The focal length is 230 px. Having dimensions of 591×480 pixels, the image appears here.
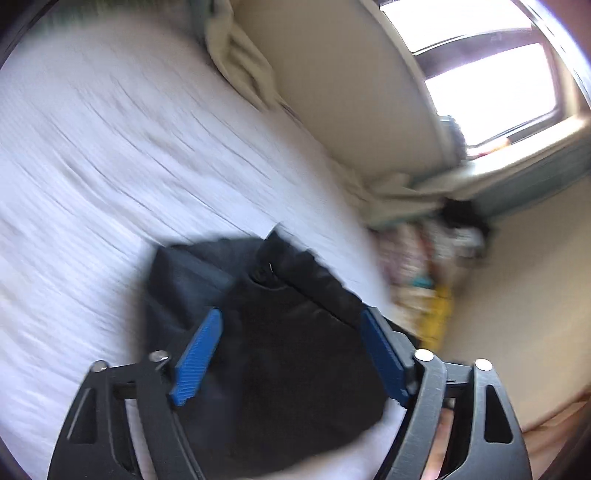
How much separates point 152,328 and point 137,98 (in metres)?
0.35

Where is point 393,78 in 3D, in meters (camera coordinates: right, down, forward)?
(0.392, -0.644, 0.595)

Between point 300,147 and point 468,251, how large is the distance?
80.8 centimetres

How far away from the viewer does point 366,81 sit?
0.63 meters

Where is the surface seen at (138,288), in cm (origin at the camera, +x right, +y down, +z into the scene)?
(-15.3, 3.8, 19.5)

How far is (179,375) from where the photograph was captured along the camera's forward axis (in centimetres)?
6.4

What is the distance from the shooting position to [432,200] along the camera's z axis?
2.797ft

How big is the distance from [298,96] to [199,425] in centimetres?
93.6

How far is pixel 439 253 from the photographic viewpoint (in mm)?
813

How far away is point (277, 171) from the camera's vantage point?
0.51 meters

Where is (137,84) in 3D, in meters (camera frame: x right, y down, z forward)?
(-0.264, -0.292, 0.249)

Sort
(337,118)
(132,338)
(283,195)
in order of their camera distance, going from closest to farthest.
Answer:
(132,338) < (283,195) < (337,118)

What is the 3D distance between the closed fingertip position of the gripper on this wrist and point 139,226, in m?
0.20

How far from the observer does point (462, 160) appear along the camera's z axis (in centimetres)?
79.4

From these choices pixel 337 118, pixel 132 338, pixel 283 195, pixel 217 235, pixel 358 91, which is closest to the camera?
pixel 132 338

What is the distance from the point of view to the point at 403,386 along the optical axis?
62 millimetres

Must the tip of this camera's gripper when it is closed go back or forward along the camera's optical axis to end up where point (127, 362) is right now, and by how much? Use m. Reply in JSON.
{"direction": "forward", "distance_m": 0.023}

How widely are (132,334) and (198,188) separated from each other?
22.4cm

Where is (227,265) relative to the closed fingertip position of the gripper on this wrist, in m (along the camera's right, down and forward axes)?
(-0.067, -0.019, 0.117)

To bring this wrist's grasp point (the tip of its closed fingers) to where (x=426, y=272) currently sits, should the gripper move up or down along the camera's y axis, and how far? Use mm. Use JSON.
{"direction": "down", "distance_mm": 56}

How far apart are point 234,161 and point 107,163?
0.790ft

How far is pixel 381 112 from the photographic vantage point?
72.6 centimetres

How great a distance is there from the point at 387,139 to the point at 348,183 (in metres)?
0.27

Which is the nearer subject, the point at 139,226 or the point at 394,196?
the point at 139,226

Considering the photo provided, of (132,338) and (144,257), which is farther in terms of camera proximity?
(144,257)

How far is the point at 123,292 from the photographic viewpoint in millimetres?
179

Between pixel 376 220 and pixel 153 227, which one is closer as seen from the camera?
pixel 153 227
